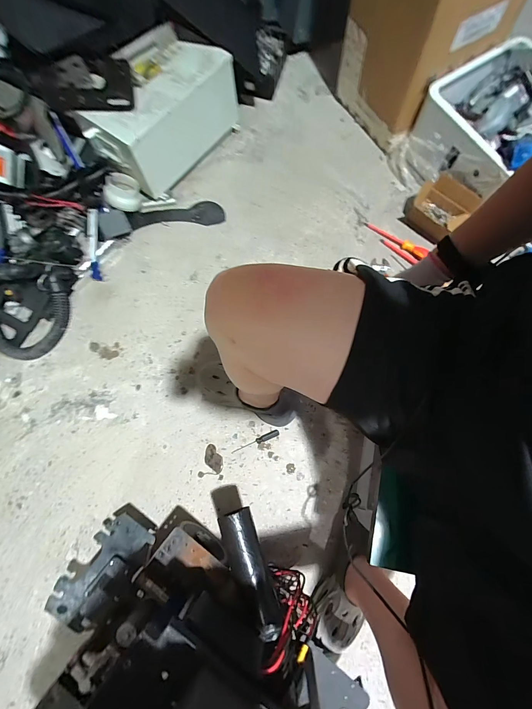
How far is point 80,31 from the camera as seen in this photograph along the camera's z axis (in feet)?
3.00

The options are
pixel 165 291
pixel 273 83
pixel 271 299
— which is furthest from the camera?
pixel 273 83

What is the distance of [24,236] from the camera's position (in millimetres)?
948

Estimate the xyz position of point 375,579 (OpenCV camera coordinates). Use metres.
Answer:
(0.234, 0.478, 0.574)

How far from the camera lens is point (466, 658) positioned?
0.32 m

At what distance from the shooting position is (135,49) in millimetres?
885

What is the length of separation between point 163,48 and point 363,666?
1641 mm

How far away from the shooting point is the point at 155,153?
3.139 ft

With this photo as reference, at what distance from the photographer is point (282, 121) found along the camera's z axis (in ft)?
3.65

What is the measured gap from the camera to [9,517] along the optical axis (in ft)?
2.66

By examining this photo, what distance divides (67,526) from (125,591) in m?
0.29

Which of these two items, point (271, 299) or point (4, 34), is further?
point (4, 34)

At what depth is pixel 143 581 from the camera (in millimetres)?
620

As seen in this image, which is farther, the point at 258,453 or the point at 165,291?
the point at 165,291

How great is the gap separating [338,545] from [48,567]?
0.74 metres

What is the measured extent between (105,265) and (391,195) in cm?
94.2

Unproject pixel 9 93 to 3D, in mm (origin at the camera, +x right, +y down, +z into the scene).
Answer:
(-625, -630, 885)

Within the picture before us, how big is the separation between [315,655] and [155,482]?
54.4 centimetres

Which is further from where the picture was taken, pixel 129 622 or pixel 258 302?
pixel 129 622

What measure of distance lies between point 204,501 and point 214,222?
2.768 feet

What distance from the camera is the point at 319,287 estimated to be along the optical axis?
0.38 meters

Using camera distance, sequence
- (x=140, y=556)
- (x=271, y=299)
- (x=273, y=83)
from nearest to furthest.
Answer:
(x=271, y=299)
(x=140, y=556)
(x=273, y=83)

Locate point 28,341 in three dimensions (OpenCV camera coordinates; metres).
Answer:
(-0.664, -0.021, 0.932)
